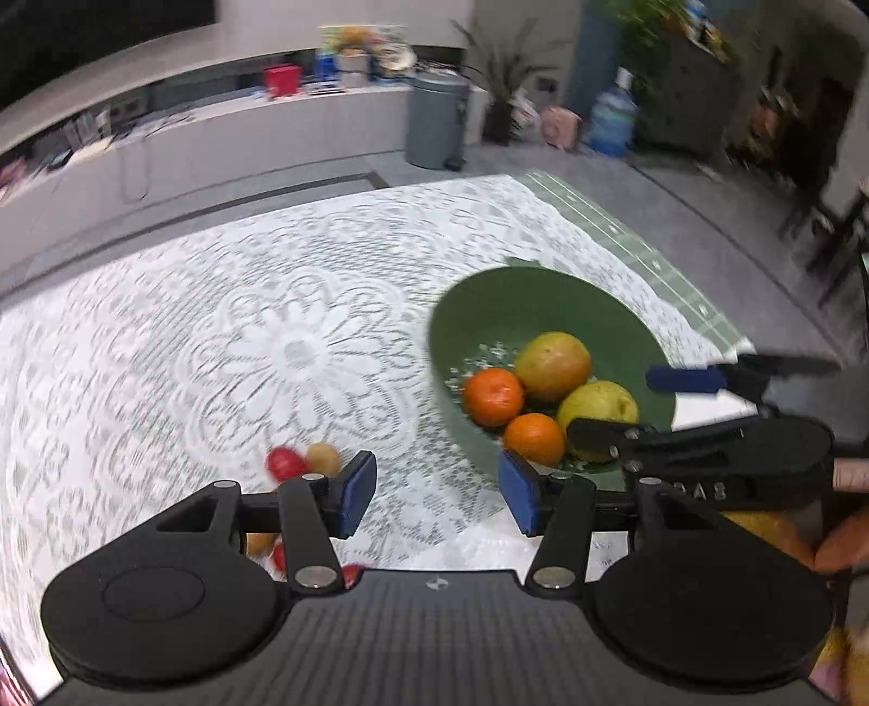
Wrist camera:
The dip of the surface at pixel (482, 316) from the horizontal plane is 78°.
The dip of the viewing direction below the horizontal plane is 49°.
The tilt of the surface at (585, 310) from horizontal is 74°.
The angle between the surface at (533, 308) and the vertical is 13°.
